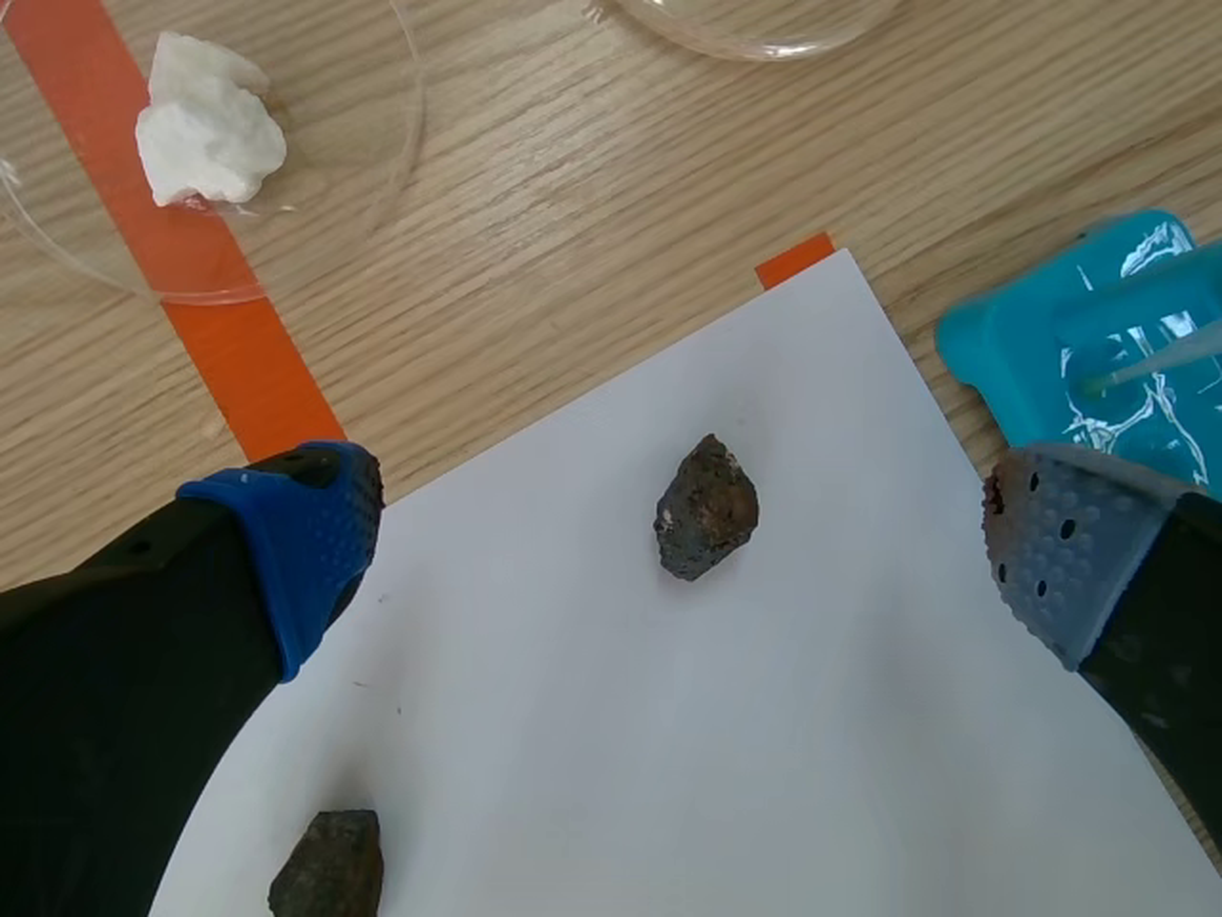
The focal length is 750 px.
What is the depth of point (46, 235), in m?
0.158
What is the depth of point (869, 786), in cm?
16.4
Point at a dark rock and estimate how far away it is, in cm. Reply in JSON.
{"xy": [707, 505], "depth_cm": 14.5}
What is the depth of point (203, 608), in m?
0.077
